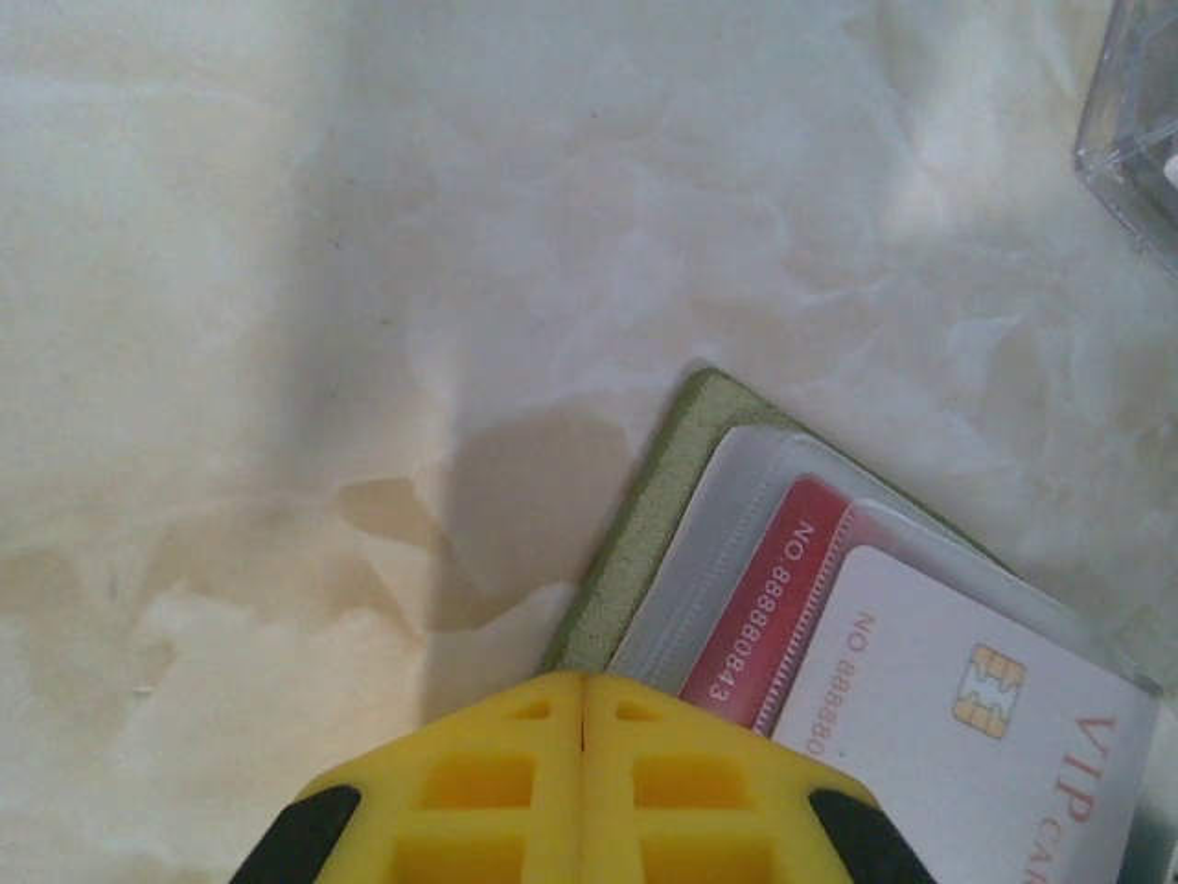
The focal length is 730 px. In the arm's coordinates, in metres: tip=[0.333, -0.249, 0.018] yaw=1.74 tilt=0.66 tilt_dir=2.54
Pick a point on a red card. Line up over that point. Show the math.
Red card: pixel (759, 592)
Where the gripper would land: (564, 700)
Gap right in the image ≈ 0.020 m
Gap up in the image ≈ 0.016 m
Image right, in the arm's axes = (cos(yaw), sin(yaw)) = (cos(1.74), sin(1.74)) = (-0.168, 0.986)
Image up, in the arm's axes = (-sin(yaw), cos(yaw)) = (-0.986, -0.168)
Move = gap right · image right + gap up · image up = 0.020 · (-0.168, 0.986) + 0.016 · (-0.986, -0.168) = (-0.019, 0.017) m
Goal = tip + move = (0.333, -0.249) + (-0.019, 0.017) = (0.314, -0.232) m
Length of the move = √((-0.019)² + 0.017²) = 0.025 m
Lined up before moving (within 0.02 m)? 0.025 ≥ 0.02, so no
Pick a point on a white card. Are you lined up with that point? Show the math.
White card: pixel (967, 708)
Where the gripper would land: (564, 700)
Gap right in the image ≈ 0.050 m
Gap up in the image ≈ 0.000 m
Image right, in the arm's axes = (cos(yaw), sin(yaw)) = (cos(1.74), sin(1.74)) = (-0.168, 0.986)
Image up, in the arm's axes = (-sin(yaw), cos(yaw)) = (-0.986, -0.168)
Move = gap right · image right + gap up · image up = 0.050 · (-0.168, 0.986) + 0.000 · (-0.986, -0.168) = (-0.008, 0.049) m
Goal = tip + move = (0.333, -0.249) + (-0.008, 0.049) = (0.325, -0.200) m
Length of the move = √((-0.008)² + 0.049²) = 0.050 m
Lined up (within 0.02 m)? 0.050 ≥ 0.02, so no
